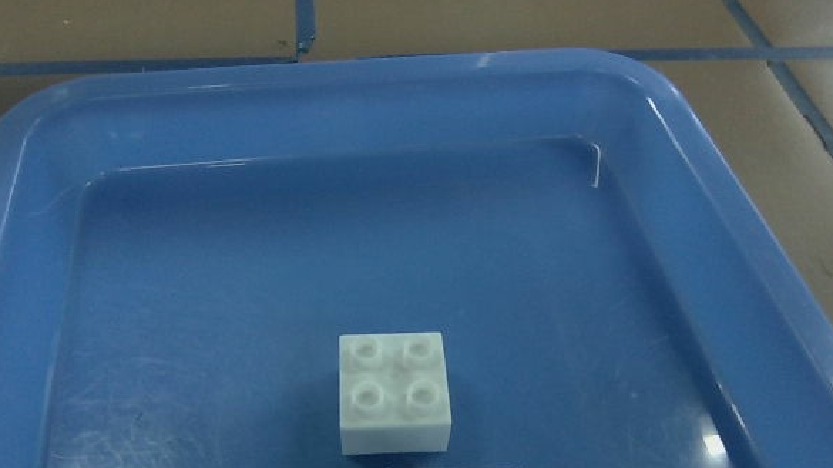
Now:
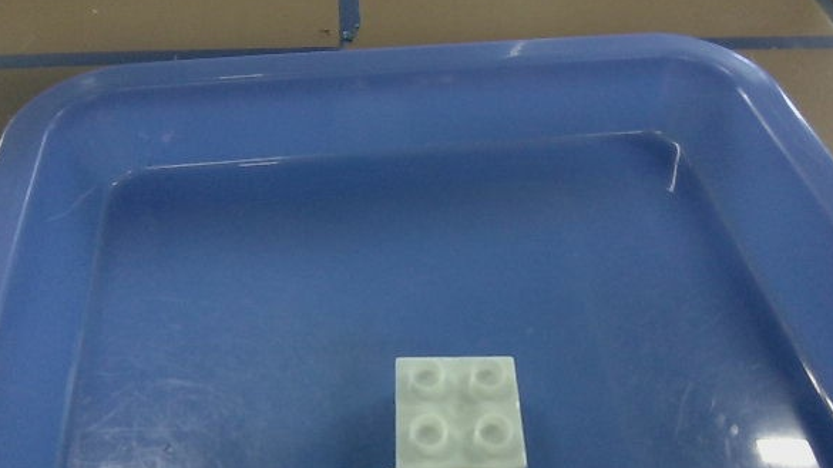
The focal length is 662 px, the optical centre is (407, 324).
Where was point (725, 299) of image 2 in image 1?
[633, 283]
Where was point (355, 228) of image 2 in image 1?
[308, 223]
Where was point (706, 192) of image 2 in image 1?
[622, 190]
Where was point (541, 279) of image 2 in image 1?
[474, 267]
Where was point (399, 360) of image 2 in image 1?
[342, 337]
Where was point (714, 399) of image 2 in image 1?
[618, 368]
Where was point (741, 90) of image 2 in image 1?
[650, 100]
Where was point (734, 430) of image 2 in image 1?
[633, 394]
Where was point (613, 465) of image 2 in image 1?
[529, 425]
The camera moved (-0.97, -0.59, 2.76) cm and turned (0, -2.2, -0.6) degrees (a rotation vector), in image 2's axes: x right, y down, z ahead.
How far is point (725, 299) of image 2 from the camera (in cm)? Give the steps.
In image 1: (633, 283)
Lens distortion: small
Corrected for the turn = (633, 283) rotated by (0, 2.2, 0.6) degrees = (662, 285)
Disparity in x = 662 - 725 = -63 px
Pixels from centre = 662 - 407 = 255 px
Depth = (focal length * move right - pixels from centre * move ahead) / disparity = (662 * (-0.97) - 255 * 2.76) / (-63) = (-642.14 - 703.8) / (-63) = -1345.94 / (-63) = 21.4 cm
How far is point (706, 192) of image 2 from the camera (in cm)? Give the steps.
In image 1: (622, 190)
Lens distortion: small
Corrected for the turn = (622, 190) rotated by (0, 2.2, 0.6) degrees = (652, 191)
Disparity in x = 652 - 706 = -54 px
Pixels from centre = 652 - 407 = 245 px
Depth = (focal length * move right - pixels from centre * move ahead) / disparity = (662 * (-0.97) - 245 * 2.76) / (-54) = (-642.14 - 676.2) / (-54) = -1318.34 / (-54) = 24.4 cm
